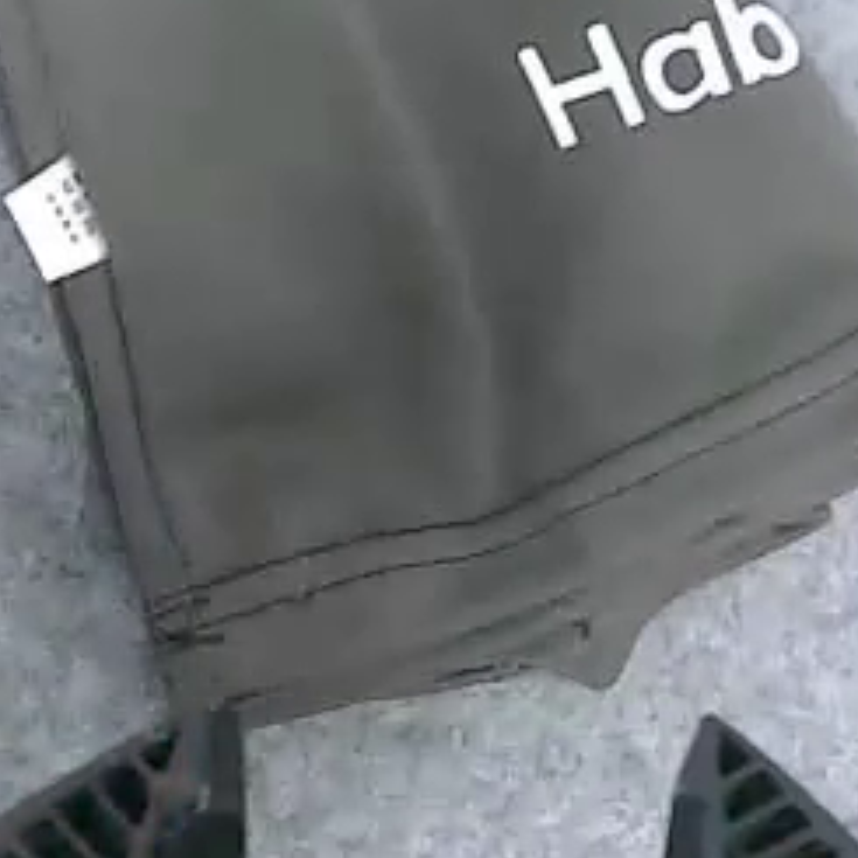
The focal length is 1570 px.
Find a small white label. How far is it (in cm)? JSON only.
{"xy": [54, 211], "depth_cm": 23.1}
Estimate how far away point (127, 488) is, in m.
0.242
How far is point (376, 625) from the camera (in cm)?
24.6
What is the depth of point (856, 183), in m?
0.279
